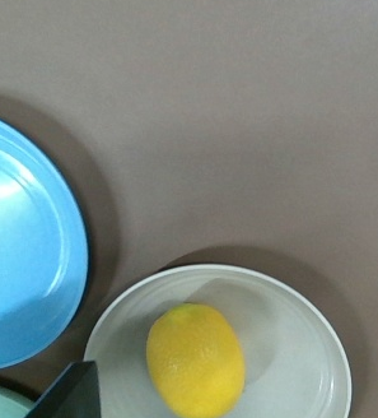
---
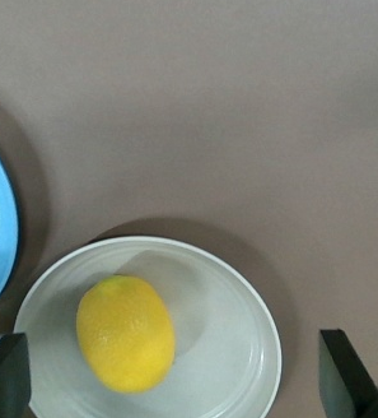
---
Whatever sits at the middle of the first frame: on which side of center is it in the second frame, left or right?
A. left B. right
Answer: A.
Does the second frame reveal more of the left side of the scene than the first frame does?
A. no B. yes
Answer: A.
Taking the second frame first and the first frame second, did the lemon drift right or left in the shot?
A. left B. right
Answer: B.
